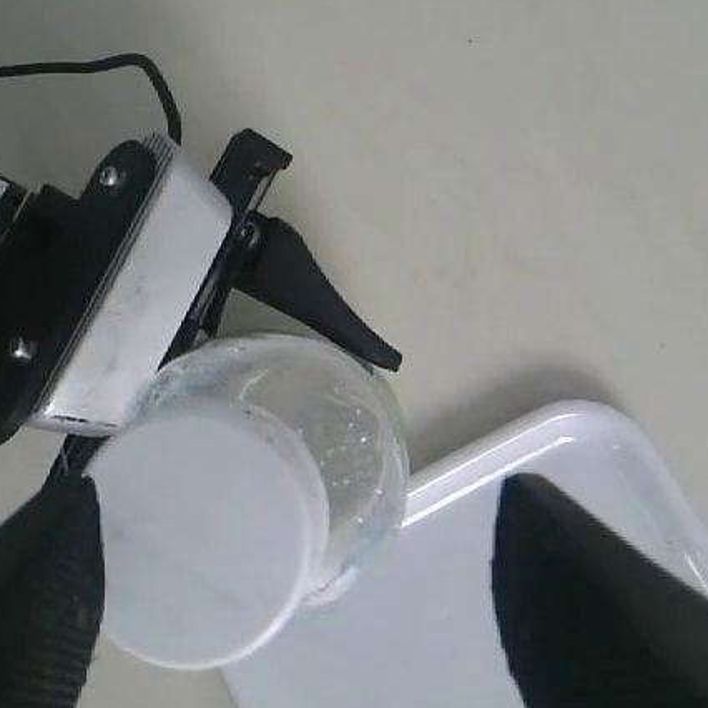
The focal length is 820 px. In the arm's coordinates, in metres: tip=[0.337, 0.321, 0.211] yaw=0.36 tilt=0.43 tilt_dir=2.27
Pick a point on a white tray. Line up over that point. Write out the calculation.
White tray: pixel (399, 660)
Spot straight below the gripper: (303, 537)
Gap right in the image ≈ 0.015 m
Gap up in the image ≈ -0.097 m
Image right, in the arm's axes = (cos(yaw), sin(yaw)) = (cos(0.36), sin(0.36)) = (0.936, 0.352)
Image up, in the arm's axes = (-sin(yaw), cos(yaw)) = (-0.352, 0.936)
Move = gap right * image right + gap up * image up = 0.015 * (0.936, 0.352) + (-0.097) * (-0.352, 0.936) = (0.048, -0.086) m
Target = tip + move = (0.337, 0.321) + (0.048, -0.086) = (0.385, 0.235) m
Distance to move = sqrt(0.048^2 + (-0.086)^2) = 0.098 m
Lined up to begin with (within 0.02 m)? 0.098 >= 0.02, so no
